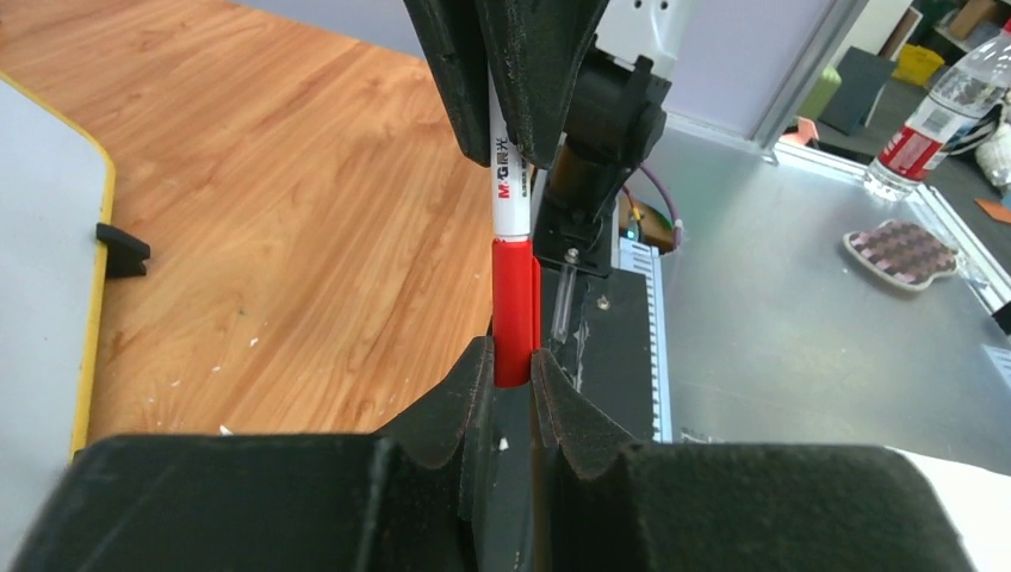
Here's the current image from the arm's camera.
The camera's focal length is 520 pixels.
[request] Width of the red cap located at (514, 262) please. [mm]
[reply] 13 mm
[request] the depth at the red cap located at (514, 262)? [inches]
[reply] 5.4 in
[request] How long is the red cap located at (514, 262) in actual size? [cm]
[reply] 3.9 cm
